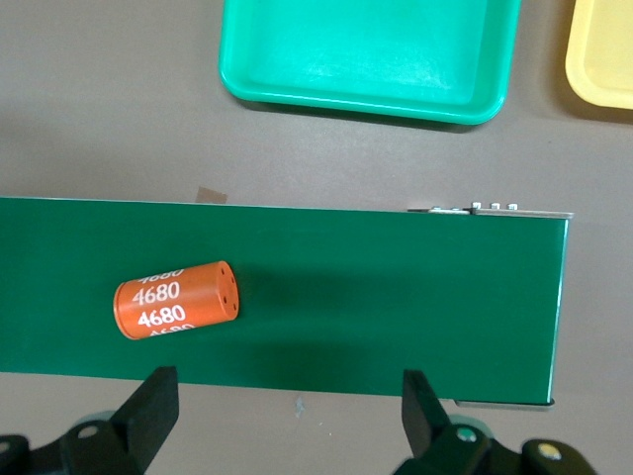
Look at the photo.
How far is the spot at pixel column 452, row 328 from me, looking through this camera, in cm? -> Roughly 30.3 centimetres from the viewpoint.
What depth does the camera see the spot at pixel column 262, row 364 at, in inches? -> It's roughly 12.2 inches from the lens.
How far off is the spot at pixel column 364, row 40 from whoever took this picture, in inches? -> I'd say 13.8 inches.
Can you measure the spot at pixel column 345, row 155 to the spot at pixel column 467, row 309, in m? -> It's about 0.174 metres.
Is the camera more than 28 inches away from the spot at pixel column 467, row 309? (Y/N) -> N
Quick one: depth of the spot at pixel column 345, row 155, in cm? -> It's 36.2 centimetres away.
